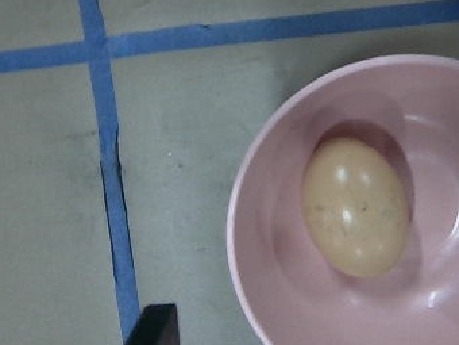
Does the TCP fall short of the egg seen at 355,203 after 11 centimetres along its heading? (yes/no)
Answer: No
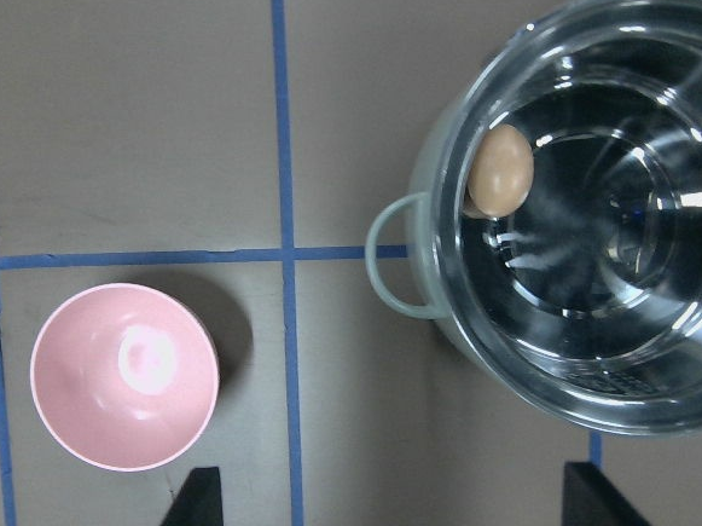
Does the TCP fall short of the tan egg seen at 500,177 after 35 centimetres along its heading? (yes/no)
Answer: No
